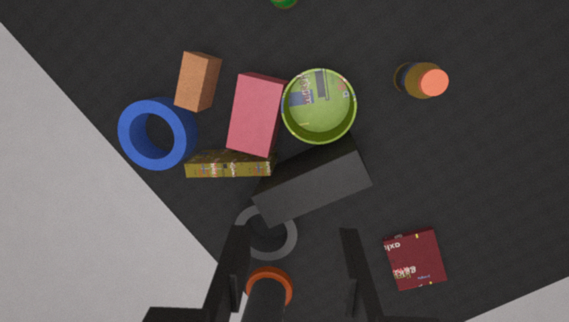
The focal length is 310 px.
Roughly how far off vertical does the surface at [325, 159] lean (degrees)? ~0°
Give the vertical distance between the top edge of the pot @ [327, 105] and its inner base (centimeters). ~6.0 cm
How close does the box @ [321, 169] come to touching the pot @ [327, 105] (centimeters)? ~1.1 cm
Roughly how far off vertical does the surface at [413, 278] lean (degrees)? ~90°
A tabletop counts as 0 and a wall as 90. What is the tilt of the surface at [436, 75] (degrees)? ~0°
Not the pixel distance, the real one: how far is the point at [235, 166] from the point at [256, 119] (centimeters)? ~7.8 cm
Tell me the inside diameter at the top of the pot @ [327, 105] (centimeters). ~9.8 cm
